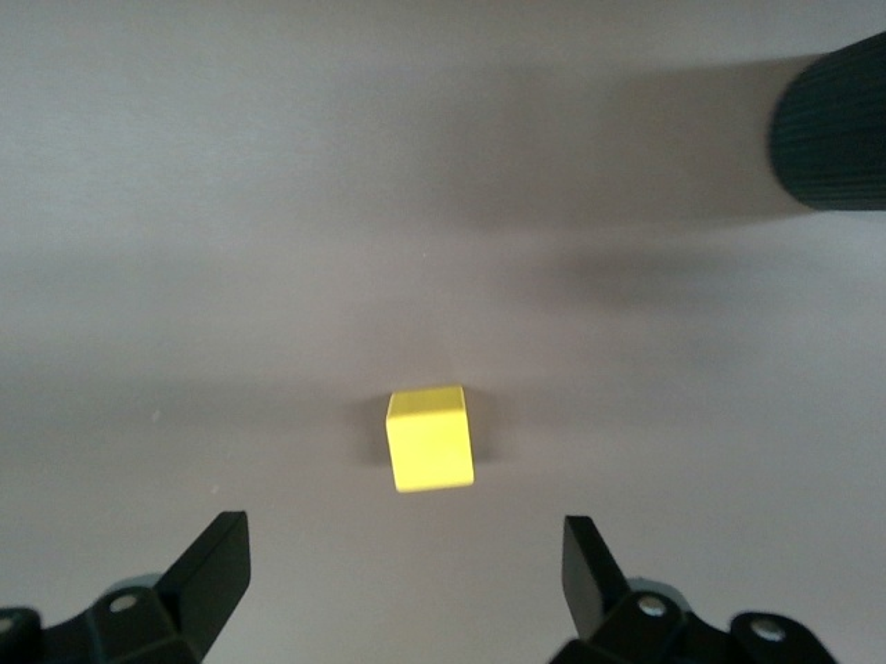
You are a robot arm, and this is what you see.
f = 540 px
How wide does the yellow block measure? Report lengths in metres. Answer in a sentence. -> The estimated width of the yellow block is 0.05 m.
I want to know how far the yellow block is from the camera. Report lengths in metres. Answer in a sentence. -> The camera sees the yellow block at a depth of 0.33 m.
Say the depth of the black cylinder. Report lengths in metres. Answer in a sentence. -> The camera sees the black cylinder at a depth of 0.29 m.
